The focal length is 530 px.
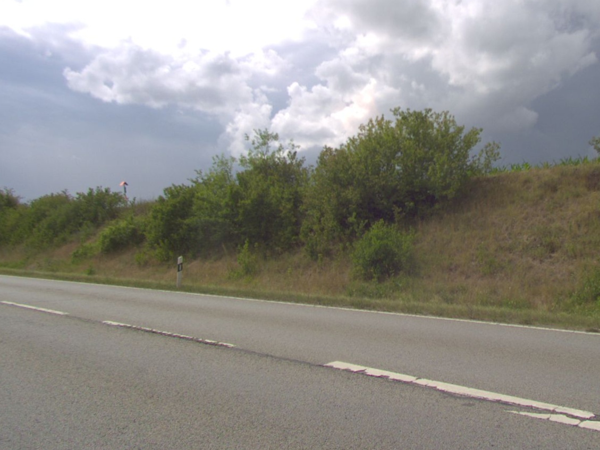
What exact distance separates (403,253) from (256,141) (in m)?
13.7

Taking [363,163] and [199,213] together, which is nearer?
[363,163]

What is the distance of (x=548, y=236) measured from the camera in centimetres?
1359

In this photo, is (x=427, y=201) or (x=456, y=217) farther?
(x=427, y=201)

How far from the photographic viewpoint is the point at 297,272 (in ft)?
60.0

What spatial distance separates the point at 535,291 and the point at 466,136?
8184 millimetres

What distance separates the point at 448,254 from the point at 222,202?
50.1ft

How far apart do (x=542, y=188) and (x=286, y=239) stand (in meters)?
9.54

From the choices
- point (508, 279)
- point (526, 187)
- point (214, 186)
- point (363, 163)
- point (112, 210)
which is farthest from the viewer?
point (112, 210)

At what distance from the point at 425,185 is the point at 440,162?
1281 millimetres

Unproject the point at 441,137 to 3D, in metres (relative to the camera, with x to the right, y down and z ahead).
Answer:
(5.50, -3.30, 20.09)

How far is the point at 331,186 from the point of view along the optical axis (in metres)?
19.9

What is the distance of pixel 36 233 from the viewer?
136ft

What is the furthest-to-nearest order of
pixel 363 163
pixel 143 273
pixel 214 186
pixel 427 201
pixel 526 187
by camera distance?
pixel 214 186, pixel 143 273, pixel 363 163, pixel 427 201, pixel 526 187

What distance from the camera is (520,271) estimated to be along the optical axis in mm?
12649

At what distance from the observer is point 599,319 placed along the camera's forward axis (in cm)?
840

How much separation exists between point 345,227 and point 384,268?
170 inches

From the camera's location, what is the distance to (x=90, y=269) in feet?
91.0

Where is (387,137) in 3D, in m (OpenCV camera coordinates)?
(3.28, -3.16, 19.45)

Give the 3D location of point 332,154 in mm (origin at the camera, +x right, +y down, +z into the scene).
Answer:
(1367, -2821, 21791)

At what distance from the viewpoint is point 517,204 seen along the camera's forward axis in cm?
1577

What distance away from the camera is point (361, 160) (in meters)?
20.5

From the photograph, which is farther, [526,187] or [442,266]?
[526,187]
